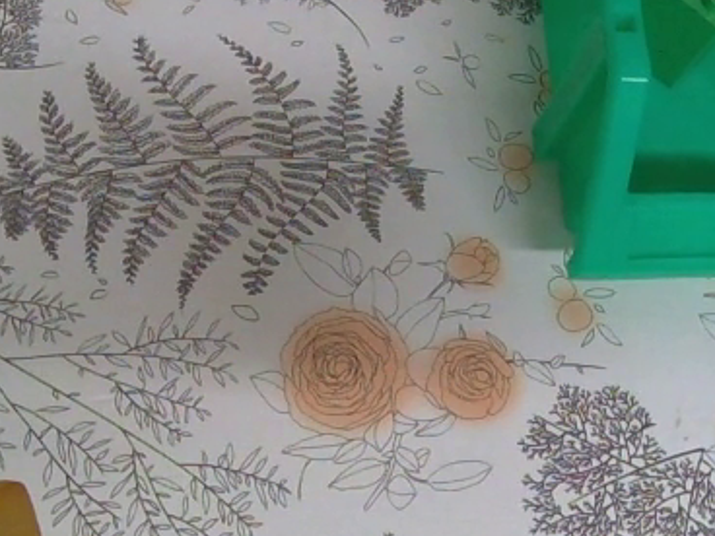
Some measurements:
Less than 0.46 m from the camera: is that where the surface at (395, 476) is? Yes.
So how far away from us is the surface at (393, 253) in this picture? 0.257 m.
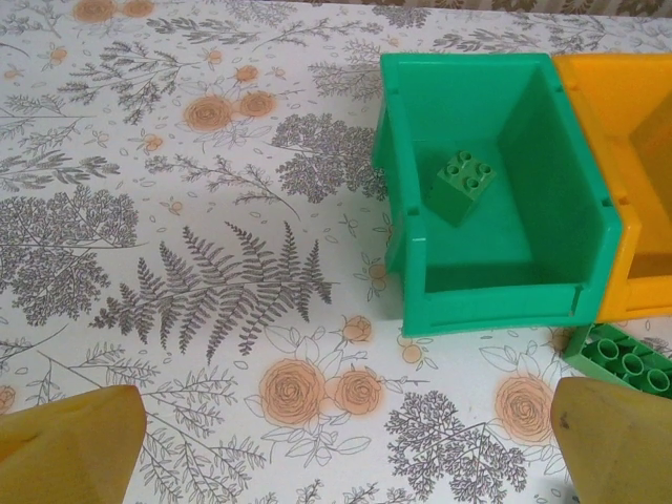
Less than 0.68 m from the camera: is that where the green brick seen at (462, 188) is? Yes.
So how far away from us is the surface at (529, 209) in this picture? 0.300 m.
